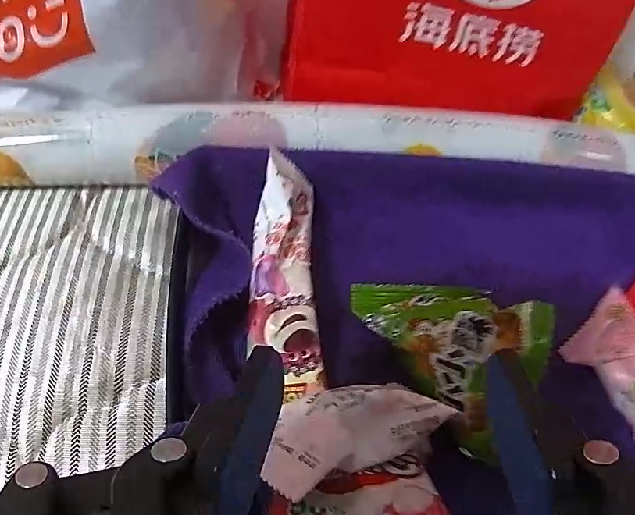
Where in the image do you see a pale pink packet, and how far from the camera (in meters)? x=355, y=435, 0.15 m
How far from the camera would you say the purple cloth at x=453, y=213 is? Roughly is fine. 0.27 m
